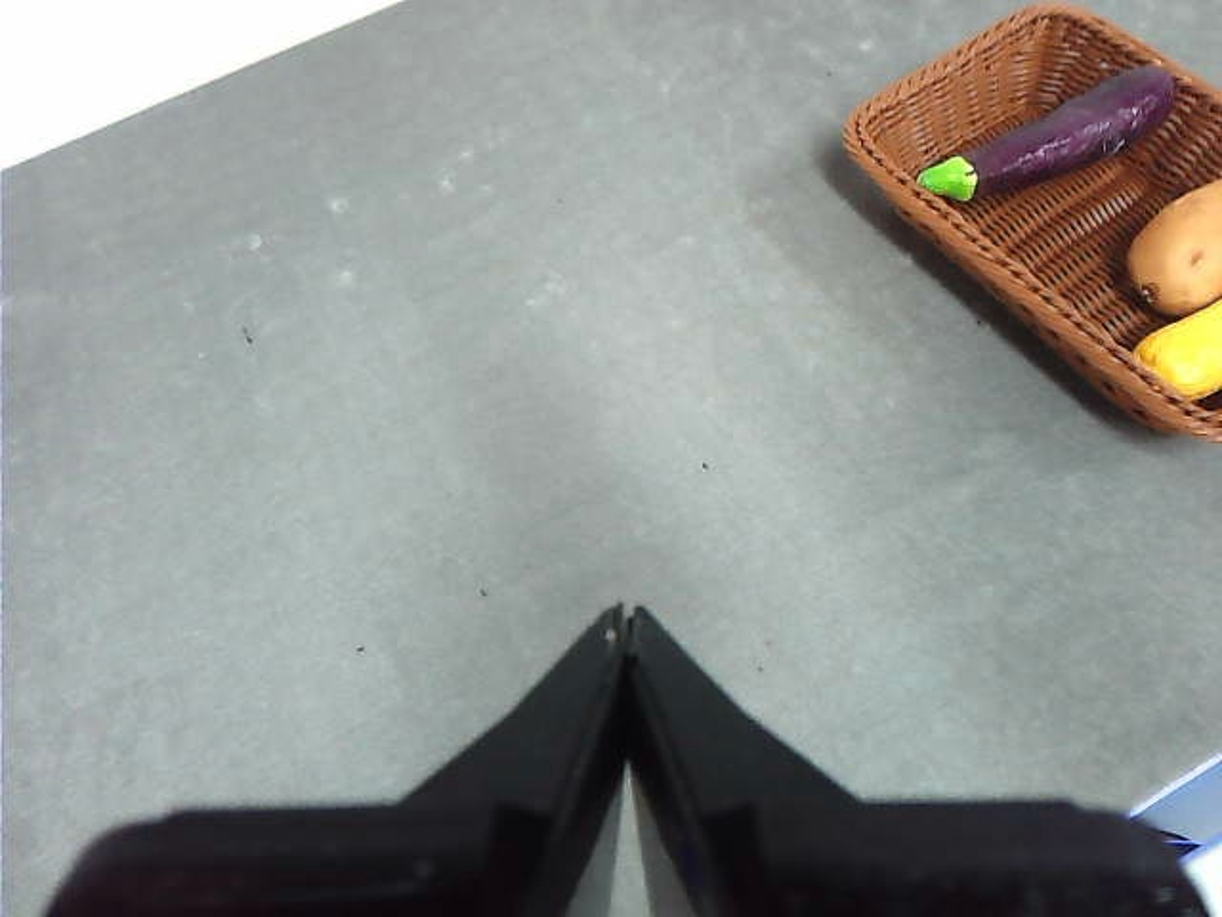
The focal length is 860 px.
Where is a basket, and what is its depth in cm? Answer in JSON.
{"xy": [1045, 247], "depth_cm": 52.8}
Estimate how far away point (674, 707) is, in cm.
9.6
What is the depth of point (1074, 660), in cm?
43.1
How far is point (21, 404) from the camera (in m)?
0.587
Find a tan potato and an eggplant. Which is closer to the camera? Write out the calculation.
Tan potato: at (1177, 249), depth ~ 46.0 cm
Eggplant: at (1083, 132), depth ~ 51.8 cm
Depths: 46.0 < 51.8
Answer: tan potato
